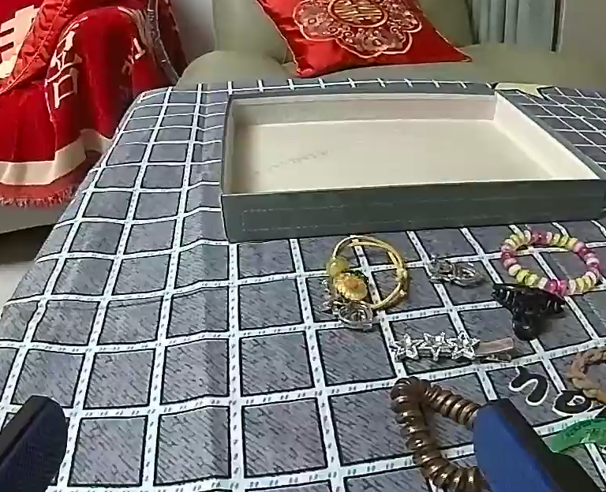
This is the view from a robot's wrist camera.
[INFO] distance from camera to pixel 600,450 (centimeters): 17.7
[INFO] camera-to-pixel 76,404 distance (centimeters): 20.8
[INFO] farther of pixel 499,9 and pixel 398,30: pixel 499,9
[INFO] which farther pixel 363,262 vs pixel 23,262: pixel 23,262
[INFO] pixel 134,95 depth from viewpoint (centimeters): 94.4
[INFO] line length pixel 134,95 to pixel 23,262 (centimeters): 62.2
